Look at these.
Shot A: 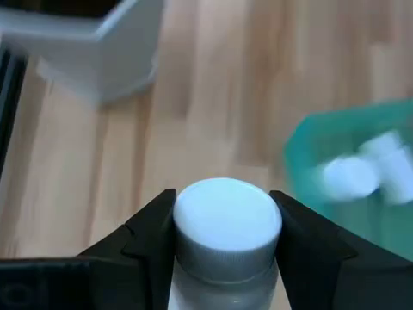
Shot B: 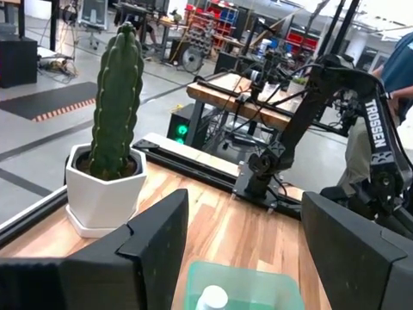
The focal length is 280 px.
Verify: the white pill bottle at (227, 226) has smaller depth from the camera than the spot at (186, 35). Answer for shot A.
Yes.
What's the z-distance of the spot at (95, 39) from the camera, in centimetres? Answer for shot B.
533.4cm.
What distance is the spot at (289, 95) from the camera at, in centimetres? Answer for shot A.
32.4cm.
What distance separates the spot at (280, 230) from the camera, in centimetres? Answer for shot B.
69.2cm.
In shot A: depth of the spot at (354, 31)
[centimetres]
35.1cm.
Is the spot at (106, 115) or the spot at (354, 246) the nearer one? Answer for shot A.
The spot at (354, 246).
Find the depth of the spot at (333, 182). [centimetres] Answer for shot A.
25.7cm.
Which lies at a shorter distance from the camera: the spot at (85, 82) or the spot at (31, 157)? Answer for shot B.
The spot at (31, 157).
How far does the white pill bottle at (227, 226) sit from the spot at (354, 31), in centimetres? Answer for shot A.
36.7cm.
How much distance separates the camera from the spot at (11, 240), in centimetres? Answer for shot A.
25.9cm.
